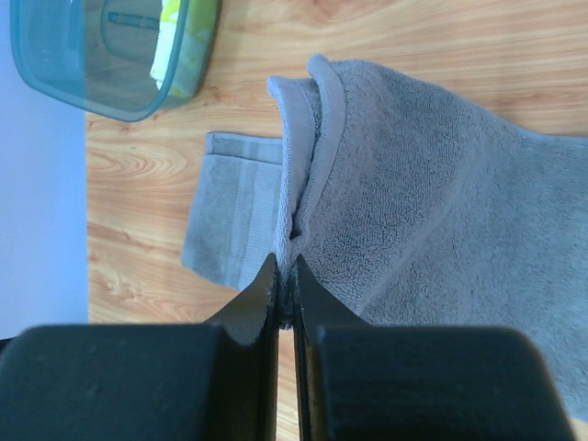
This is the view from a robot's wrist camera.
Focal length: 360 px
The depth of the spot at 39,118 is 56.8 cm.
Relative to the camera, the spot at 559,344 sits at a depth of 25.8 cm.
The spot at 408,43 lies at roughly 32.0 cm from the camera.
